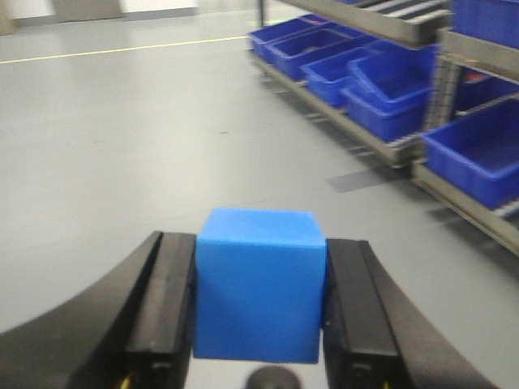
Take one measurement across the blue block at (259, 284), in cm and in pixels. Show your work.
Real size ~ 4.6 cm
Opposite edges: (256, 360), (262, 210)
Apparent size = sqrt((262 - 256)**2 + (360 - 210)**2) = 150 px
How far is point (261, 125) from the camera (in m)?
2.422
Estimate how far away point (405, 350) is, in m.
0.080
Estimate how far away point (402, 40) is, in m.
1.601
